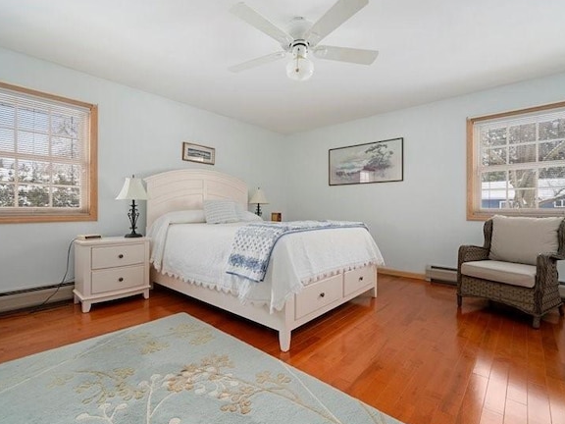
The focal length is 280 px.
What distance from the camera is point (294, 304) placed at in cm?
205

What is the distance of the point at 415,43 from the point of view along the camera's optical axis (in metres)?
2.50

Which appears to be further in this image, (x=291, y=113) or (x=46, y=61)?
(x=291, y=113)

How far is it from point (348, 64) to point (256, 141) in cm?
250

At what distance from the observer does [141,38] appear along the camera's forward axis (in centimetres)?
240

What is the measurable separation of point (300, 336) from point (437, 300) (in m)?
1.80

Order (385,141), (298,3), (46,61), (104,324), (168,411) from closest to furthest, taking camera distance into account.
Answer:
(168,411)
(298,3)
(104,324)
(46,61)
(385,141)

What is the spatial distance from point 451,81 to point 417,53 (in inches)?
37.0

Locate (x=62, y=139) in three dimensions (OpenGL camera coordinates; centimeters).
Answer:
(-240, 79, -297)

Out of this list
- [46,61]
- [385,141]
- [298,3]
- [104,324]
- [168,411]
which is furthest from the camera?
[385,141]

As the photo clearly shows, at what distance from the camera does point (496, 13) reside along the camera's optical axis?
2091 mm

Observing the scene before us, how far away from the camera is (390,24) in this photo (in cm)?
222

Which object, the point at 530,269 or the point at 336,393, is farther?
the point at 530,269

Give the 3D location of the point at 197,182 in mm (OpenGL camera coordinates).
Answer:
(-1236, 435, -3992)

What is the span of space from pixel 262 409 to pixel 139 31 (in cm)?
288

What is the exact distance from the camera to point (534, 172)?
10.9ft

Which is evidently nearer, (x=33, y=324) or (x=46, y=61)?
(x=33, y=324)

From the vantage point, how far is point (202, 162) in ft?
13.8

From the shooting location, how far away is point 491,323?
248 cm

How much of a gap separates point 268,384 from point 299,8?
2524mm

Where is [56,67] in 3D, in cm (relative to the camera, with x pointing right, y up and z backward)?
(-238, 152, -286)

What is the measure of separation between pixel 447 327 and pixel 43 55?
4.56 metres

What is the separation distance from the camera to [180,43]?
8.15ft
